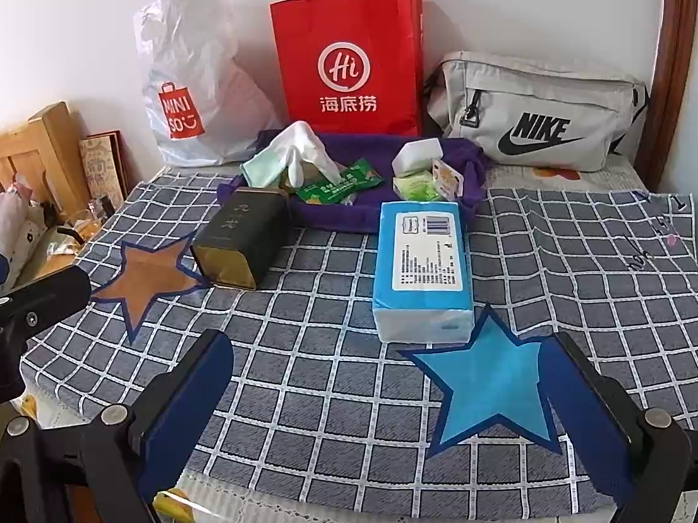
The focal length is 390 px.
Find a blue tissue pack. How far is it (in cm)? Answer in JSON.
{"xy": [422, 296], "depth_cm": 34.2}
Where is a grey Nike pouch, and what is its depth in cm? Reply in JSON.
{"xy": [552, 113], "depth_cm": 56.5}
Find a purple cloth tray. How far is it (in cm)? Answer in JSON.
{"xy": [460, 153], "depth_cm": 59.3}
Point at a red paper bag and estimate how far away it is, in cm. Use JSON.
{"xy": [348, 50], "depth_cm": 56.8}
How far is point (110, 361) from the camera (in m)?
0.340
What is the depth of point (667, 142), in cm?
63.8
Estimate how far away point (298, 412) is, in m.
0.312
